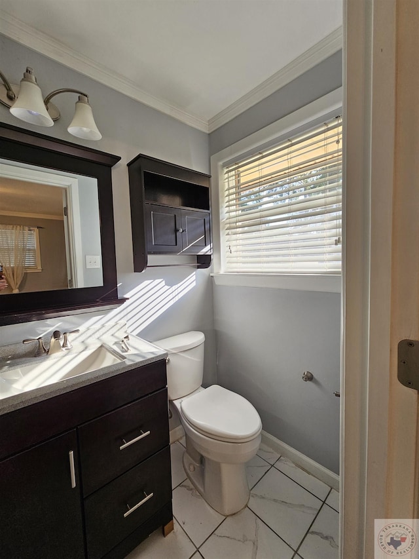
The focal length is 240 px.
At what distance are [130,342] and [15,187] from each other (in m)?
0.95

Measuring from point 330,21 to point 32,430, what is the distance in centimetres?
210

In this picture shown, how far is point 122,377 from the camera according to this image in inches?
38.7

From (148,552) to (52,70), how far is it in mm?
2374

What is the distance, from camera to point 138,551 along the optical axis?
1.10 metres

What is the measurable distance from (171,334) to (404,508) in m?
1.42

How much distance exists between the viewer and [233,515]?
125 centimetres

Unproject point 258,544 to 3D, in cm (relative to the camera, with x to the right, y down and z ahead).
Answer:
(23, 124, 112)

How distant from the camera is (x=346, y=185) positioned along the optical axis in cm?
50

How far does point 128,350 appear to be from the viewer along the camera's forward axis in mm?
1171

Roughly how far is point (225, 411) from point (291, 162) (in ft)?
5.03

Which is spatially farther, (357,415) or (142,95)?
(142,95)

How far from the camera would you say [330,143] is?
51.5 inches

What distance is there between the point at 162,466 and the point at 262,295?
109 centimetres

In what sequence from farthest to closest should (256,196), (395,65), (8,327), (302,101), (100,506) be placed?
(256,196) → (302,101) → (8,327) → (100,506) → (395,65)

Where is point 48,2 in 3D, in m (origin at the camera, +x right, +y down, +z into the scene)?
(-0.68, -1.17, 1.01)

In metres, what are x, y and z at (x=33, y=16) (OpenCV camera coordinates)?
(-0.78, -1.17, 1.06)

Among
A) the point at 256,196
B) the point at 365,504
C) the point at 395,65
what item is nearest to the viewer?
the point at 395,65

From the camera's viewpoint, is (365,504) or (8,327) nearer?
(365,504)

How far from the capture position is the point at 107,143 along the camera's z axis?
142 cm

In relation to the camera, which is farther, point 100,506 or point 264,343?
point 264,343

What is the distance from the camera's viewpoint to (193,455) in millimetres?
1500

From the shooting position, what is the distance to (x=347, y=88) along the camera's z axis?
485 millimetres
